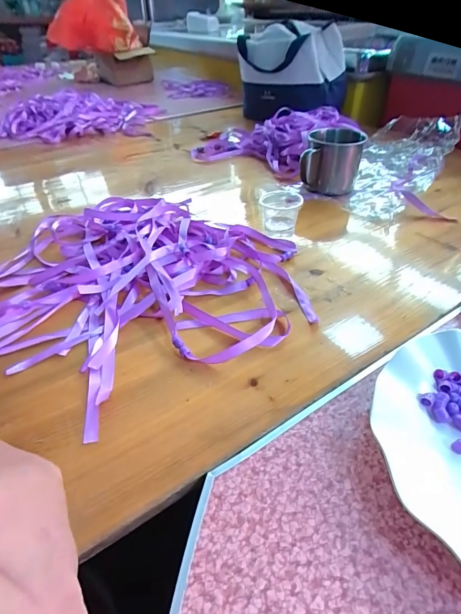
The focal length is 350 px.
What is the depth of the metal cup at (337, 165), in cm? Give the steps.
Endpoints: (332, 127), (332, 196)
True size ≈ 10.5 cm
Size in pixels = 196 - 127 = 69 px
Depth = focal length × true size / size in pixels = 350 × 10.5 / 69 = 53.3 cm
